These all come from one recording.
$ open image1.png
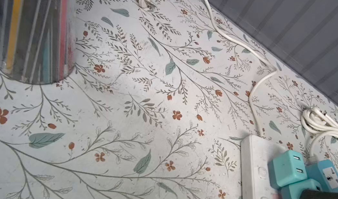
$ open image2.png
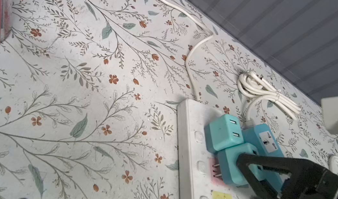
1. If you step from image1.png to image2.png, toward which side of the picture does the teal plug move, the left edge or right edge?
left edge
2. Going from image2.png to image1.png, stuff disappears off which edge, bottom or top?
bottom
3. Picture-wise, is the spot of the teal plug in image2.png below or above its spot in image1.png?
above
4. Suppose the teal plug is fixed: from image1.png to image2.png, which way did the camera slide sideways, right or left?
right
